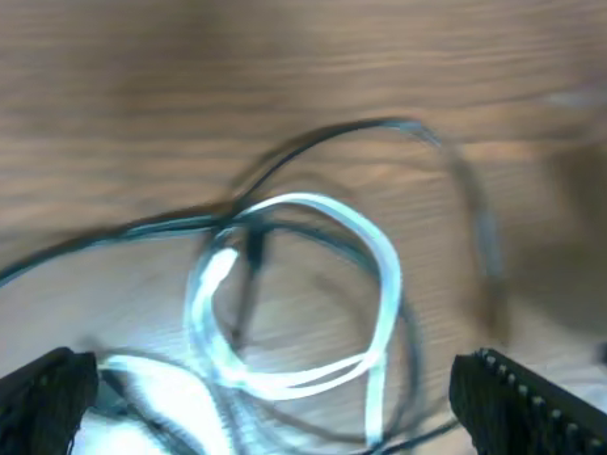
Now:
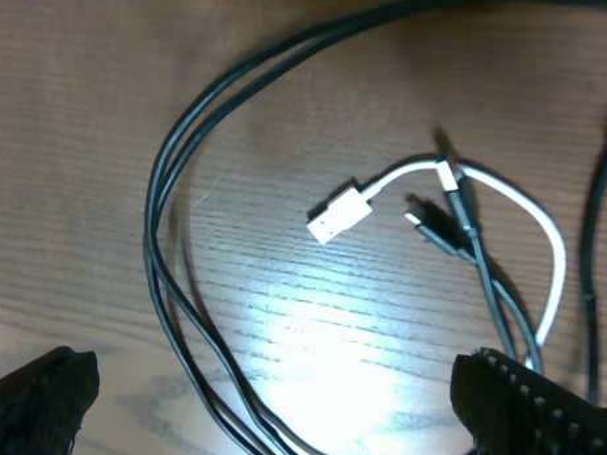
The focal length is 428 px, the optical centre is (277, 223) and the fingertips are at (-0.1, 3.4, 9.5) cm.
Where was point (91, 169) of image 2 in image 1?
out of view
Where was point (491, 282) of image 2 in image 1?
[159, 435]
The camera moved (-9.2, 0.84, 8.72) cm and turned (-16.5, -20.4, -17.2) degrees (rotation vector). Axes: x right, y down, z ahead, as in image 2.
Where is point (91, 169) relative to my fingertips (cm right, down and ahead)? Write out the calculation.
In image 1: out of view, so can't triangulate
Estimated depth ≈ 19.7 cm
Right of the camera = (x - centre x) · depth / focal length = (91 - 277) · 19.7 / 428 = -8.6 cm
Down from the camera = (y - centre y) · depth / focal length = (169 - 223) · 19.7 / 428 = -2.5 cm
Offset = (right, down, depth) - fingertips = (-8.6, -2.5, 19.7) - (-0.1, 3.4, 9.5) = (-8.5, -5.9, 10.2) cm
Would closing now pinch that exact spot? no
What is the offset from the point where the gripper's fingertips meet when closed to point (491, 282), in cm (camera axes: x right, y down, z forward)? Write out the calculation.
In image 1: (159, 435)
Lens distortion: small
With the camera's turn undone = (159, 435) rotated by (16.5, 20.4, 17.2) degrees = (284, 275)
Disparity in x = 284 - 491 = -207 px
Pixels from centre = 284 - 277 = 7 px
Depth = (focal length · move right - pixels from centre · move ahead) / disparity = (428 · (-9.2) - 7 · 8.72) / (-207) = (-3937.6 - 61.04) / (-207) = -3998.64 / (-207) = 19.3 cm
Right of the camera = (x - centre x) · depth / focal length = (491 - 277) · 19.3 / 428 = 9.7 cm
Down from the camera = (y - centre y) · depth / focal length = (282 - 223) · 19.3 / 428 = 2.7 cm
Offset = (right, down, depth) - fingertips = (9.7, 2.7, 19.3) - (-0.1, 3.4, 9.5) = (9.8, -0.7, 9.8) cm
Would closing now pinch that exact spot? no
